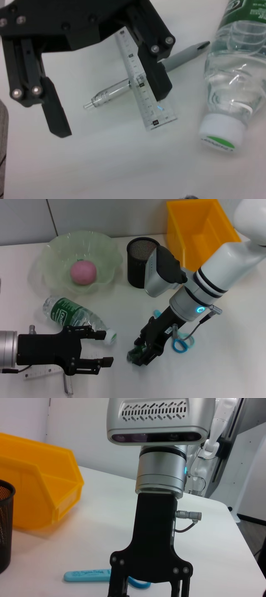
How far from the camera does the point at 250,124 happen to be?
218mm

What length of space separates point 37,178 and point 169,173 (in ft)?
0.421

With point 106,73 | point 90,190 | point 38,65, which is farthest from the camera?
point 106,73

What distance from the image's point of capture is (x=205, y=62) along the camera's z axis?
0.264m

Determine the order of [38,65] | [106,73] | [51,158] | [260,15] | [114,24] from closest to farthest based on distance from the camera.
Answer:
[38,65], [114,24], [260,15], [51,158], [106,73]

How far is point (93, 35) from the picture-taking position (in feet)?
0.523

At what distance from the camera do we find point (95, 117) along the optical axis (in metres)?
0.268

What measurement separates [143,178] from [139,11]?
0.138m

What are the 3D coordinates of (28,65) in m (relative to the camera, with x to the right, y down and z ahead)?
(-0.059, -0.019, 0.147)

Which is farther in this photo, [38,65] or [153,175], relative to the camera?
[153,175]

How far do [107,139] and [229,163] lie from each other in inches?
4.44

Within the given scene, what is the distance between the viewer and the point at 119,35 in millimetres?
318

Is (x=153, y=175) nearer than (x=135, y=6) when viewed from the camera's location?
No

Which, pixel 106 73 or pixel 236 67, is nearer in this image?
pixel 236 67

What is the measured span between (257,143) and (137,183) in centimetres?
10.5

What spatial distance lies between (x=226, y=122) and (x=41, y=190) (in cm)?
17.8

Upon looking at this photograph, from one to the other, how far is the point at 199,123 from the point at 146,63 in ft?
0.313

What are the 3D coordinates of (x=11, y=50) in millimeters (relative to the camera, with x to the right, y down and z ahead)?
(-69, -28, 148)

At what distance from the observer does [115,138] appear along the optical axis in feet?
0.815

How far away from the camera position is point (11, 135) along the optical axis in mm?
288

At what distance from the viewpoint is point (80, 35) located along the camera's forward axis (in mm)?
154

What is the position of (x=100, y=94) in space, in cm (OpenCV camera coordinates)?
(-3.4, -0.6, 27.2)

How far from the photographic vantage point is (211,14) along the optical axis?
295 millimetres
